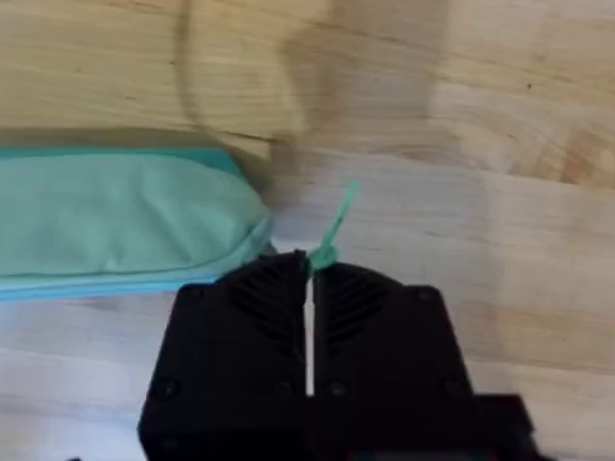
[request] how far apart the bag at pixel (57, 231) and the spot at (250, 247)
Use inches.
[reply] 3.5 in
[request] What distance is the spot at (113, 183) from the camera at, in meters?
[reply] 0.224 m
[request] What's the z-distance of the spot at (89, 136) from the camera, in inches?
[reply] 10.4 in
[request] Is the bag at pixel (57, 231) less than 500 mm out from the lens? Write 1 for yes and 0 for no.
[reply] 1
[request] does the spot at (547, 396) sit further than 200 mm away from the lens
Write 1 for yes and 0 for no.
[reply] 1
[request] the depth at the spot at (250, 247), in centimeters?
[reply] 20.9 cm
